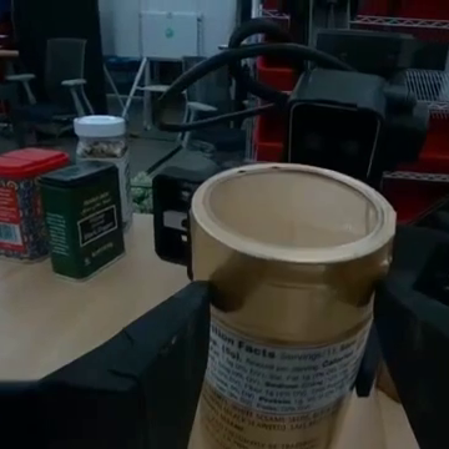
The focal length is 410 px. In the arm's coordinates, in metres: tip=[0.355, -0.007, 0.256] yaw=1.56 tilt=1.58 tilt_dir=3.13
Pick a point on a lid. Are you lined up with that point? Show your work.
Lid: at (26, 164)
Spot straight below the gripper: (285, 388)
Offset right in the picture ≈ -0.194 m
Offset up in the picture ≈ 0.220 m
Picture right, in the arm's axes = (cos(yaw), sin(yaw)) = (cos(1.56), sin(1.56)) = (0.011, 1.000)
Picture up, in the arm's axes = (-sin(yaw), cos(yaw)) = (-1.000, 0.011)
Move = offset right * picture right + offset up * picture up = -0.194 * (0.011, 1.000) + 0.220 * (-1.000, 0.011) = (-0.222, -0.192) m
New position = tip + move = (0.355, -0.007) + (-0.222, -0.192) = (0.133, -0.199) m
Distance to move = sqrt((-0.222)^2 + (-0.192)^2) = 0.294 m
Lined up (within 0.02 m)? 0.294 >= 0.02, so no
